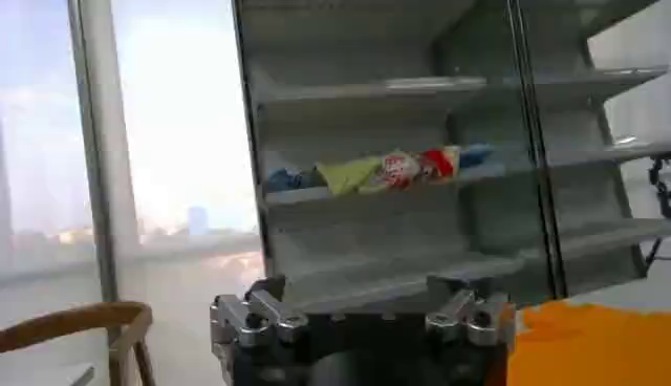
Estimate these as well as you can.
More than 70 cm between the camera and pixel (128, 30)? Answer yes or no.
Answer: yes
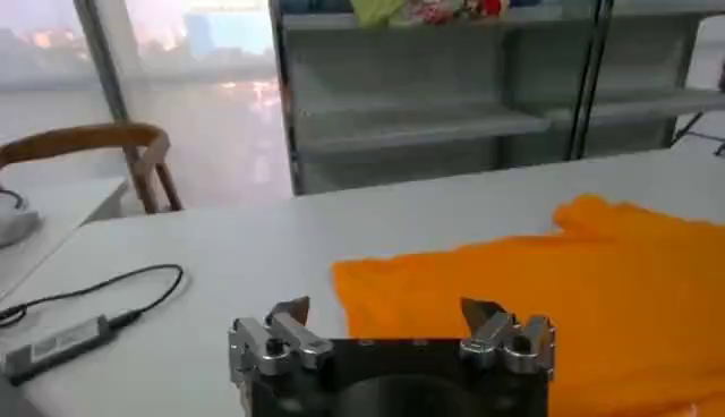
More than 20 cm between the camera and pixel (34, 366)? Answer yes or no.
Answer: yes
